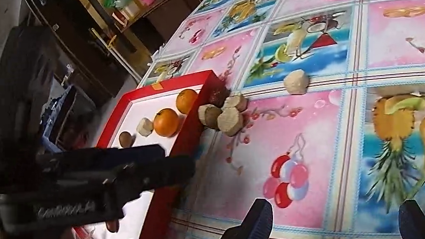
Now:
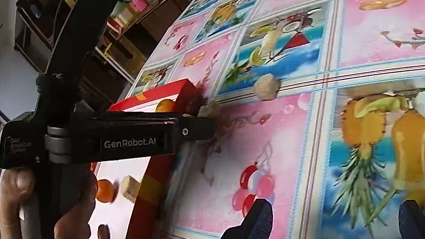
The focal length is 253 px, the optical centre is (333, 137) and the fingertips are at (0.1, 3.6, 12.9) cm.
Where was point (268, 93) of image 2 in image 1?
[299, 88]
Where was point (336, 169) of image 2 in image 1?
[370, 159]
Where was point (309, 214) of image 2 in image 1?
[345, 200]
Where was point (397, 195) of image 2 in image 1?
out of view
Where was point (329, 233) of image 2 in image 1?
[365, 218]
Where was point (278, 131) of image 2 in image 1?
[310, 123]
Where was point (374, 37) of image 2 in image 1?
[399, 42]
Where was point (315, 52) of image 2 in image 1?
[342, 52]
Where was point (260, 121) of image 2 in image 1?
[291, 114]
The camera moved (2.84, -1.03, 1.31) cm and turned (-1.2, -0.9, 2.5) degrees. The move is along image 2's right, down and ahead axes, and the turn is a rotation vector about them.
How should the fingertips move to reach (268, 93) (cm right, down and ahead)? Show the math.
In image 1: (299, 88)
Lens distortion: small
With the camera's turn undone = (299, 88) rotated by (1.2, 0.9, -2.5) degrees = (301, 84)
Disparity in x = 301 − 268 = 33 px
Pixels from centre = 301 − 333 = -32 px
Depth = (focal length × move right − pixels from centre × move ahead) / disparity = (253 × 2.84 − (-32) × 1.31) / 33 = (718.52 − (-41.92)) / 33 = 760.44 / 33 = 23.0 cm
Right of the camera ≈ -6.1 cm
Down from the camera ≈ -4.1 cm
From the fingertips = (right, down, depth) − fingertips = (-6.1, -4.1, 23.0) − (0.1, 3.6, 12.9) = (-6.2, -7.7, 10.1) cm
Would the fingertips close on that exact spot? no
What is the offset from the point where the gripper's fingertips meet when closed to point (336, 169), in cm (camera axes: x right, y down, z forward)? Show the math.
In image 1: (370, 159)
Lens distortion: small
With the camera's turn undone = (370, 159) rotated by (1.2, 0.9, -2.5) degrees = (375, 152)
Disparity in x = 375 − 336 = 39 px
Pixels from centre = 375 − 333 = 42 px
Depth = (focal length × move right − pixels from centre × move ahead) / disparity = (253 × 2.84 − 42 × 1.31) / 39 = (718.52 − 55.02) / 39 = 663.5 / 39 = 17.0 cm
Right of the camera = (x − centre x) × depth / focal length = (336 − 333) × 17.0 / 253 = 0.2 cm
Down from the camera = (y − centre y) × depth / focal length = (169 − 137) × 17.0 / 253 = 2.2 cm
From the fingertips = (right, down, depth) − fingertips = (0.2, 2.2, 17.0) − (0.1, 3.6, 12.9) = (0.1, -1.4, 4.1) cm
Would the fingertips close on that exact spot? no
